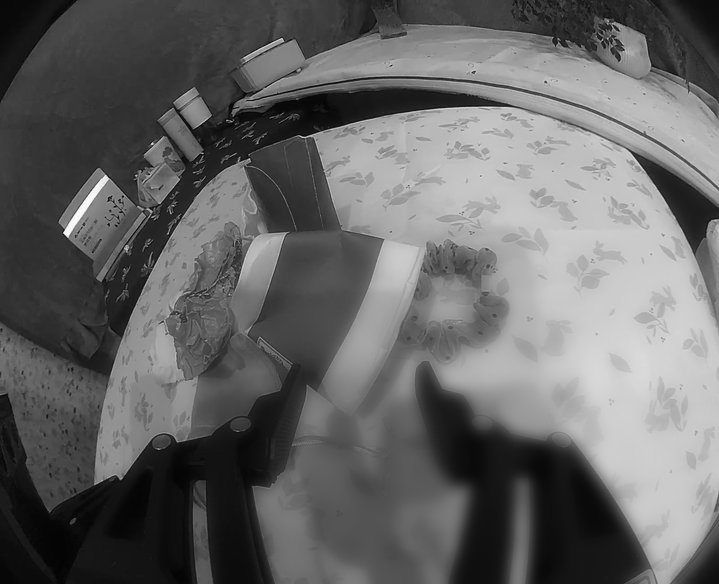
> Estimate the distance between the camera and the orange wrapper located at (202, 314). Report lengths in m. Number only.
0.170
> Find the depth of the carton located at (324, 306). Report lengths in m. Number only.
0.132
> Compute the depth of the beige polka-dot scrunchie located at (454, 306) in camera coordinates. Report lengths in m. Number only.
0.162
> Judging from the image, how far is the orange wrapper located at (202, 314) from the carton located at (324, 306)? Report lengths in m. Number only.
0.099
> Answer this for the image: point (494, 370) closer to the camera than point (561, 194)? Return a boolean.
true
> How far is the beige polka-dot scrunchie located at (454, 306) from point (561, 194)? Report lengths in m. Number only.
0.141
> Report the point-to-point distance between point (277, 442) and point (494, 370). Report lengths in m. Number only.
0.116
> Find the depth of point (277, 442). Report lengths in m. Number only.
0.072
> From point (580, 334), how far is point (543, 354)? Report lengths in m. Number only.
0.029
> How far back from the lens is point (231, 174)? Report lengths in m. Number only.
0.403
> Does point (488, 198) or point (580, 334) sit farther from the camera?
point (488, 198)
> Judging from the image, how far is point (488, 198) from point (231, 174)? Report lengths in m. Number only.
0.408
